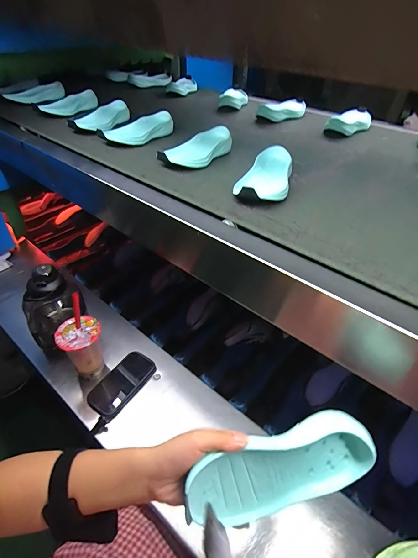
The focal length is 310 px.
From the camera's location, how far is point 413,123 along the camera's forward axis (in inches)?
49.53

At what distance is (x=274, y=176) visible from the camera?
556 mm

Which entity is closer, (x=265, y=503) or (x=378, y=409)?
(x=265, y=503)

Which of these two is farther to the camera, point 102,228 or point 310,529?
point 102,228

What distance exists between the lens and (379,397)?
781mm

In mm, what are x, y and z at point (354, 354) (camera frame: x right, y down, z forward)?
(217, 112, 469)

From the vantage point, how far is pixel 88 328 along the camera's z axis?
66.9cm

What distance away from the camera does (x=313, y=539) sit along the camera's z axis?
528 millimetres

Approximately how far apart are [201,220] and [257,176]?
16.0 cm

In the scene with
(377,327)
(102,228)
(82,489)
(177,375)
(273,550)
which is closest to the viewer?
(82,489)

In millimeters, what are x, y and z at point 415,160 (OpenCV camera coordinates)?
(462, -266, 703)

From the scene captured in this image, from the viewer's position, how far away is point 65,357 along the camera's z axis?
2.513 feet

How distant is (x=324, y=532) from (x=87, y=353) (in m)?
0.57

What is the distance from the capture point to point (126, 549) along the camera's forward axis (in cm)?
50.6

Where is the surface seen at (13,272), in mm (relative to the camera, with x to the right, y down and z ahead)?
(-641, -20, 1030)

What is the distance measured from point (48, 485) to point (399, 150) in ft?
2.96

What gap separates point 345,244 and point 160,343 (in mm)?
593

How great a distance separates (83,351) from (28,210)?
99.6 cm

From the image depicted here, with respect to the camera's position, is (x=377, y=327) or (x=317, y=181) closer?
(x=377, y=327)

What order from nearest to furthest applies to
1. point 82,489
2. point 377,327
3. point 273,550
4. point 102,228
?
point 82,489 → point 377,327 → point 273,550 → point 102,228

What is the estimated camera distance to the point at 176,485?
320mm

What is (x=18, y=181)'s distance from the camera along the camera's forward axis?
40.05 inches

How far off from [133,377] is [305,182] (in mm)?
564
